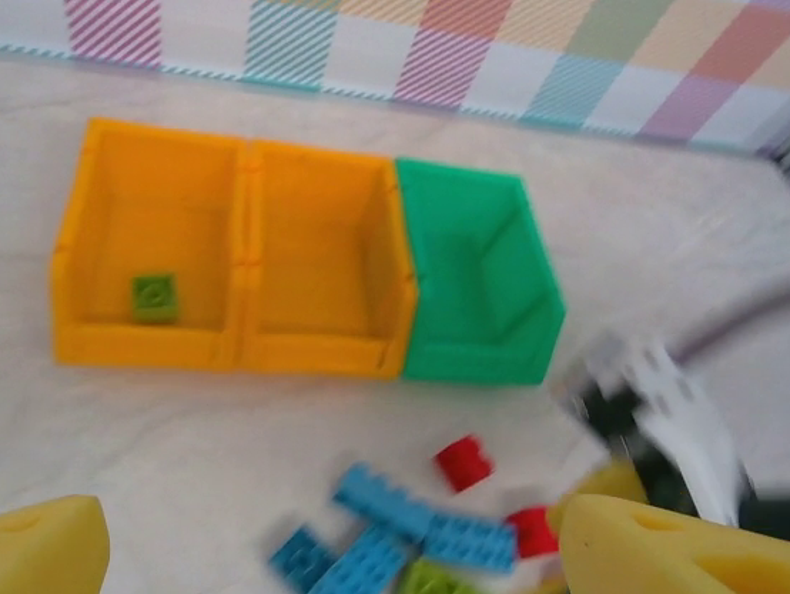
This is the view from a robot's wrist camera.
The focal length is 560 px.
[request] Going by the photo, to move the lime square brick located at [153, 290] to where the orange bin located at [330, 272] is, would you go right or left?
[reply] Right.
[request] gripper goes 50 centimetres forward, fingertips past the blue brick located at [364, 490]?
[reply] Yep.
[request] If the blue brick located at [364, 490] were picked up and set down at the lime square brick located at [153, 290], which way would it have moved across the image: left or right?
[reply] Left.
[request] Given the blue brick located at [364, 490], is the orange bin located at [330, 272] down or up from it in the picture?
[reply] Up.
